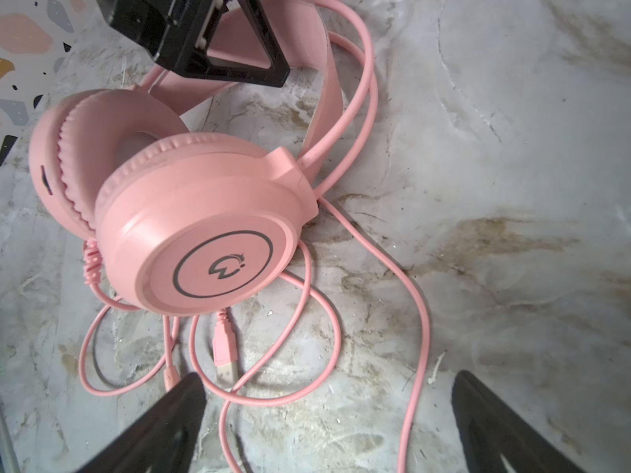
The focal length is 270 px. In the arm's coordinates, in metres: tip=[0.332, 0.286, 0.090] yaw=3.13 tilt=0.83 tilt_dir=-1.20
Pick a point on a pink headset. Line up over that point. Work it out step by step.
Pink headset: at (191, 209)
Spot straight below the gripper: (370, 358)
Offset right in the image: about -0.050 m
Offset up in the image: about 0.061 m
Image right, in the arm's axes = (cos(yaw), sin(yaw)) = (cos(3.13), sin(3.13)) = (-1.000, 0.012)
Image up, in the arm's axes = (-sin(yaw), cos(yaw)) = (-0.012, -1.000)
Move = offset right * image right + offset up * image up = -0.050 * (-1.000, 0.012) + 0.061 * (-0.012, -1.000) = (0.049, -0.062) m
New position = tip + move = (0.332, 0.286) + (0.049, -0.062) = (0.381, 0.224) m
Length of the move = sqrt(0.049^2 + (-0.062)^2) = 0.079 m
Lined up before moving (within 0.02 m)? 0.079 >= 0.02, so no
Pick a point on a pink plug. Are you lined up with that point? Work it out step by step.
Pink plug: at (225, 342)
Spot straight below the gripper: (370, 358)
Offset right in the image: about -0.102 m
Offset up in the image: about 0.007 m
Image right, in the arm's axes = (cos(yaw), sin(yaw)) = (cos(3.13), sin(3.13)) = (-1.000, 0.012)
Image up, in the arm's axes = (-sin(yaw), cos(yaw)) = (-0.012, -1.000)
Move = offset right * image right + offset up * image up = -0.102 * (-1.000, 0.012) + 0.007 * (-0.012, -1.000) = (0.102, -0.008) m
New position = tip + move = (0.332, 0.286) + (0.102, -0.008) = (0.434, 0.278) m
Length of the move = sqrt(0.102^2 + (-0.008)^2) = 0.102 m
Lined up (within 0.02 m)? 0.102 >= 0.02, so no
